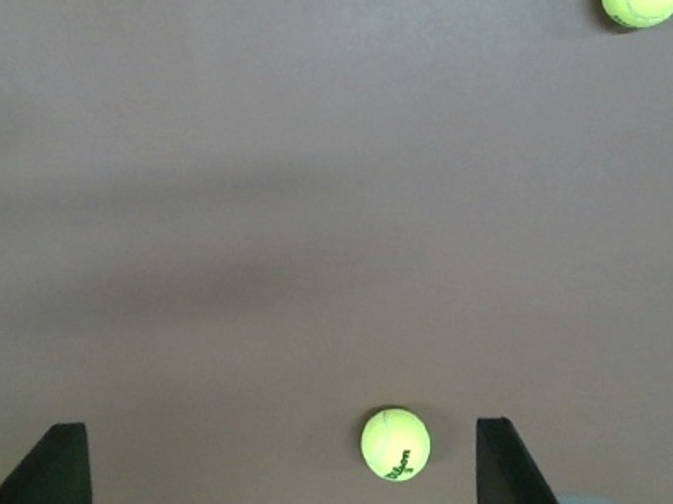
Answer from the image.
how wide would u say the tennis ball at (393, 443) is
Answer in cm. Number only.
7.1
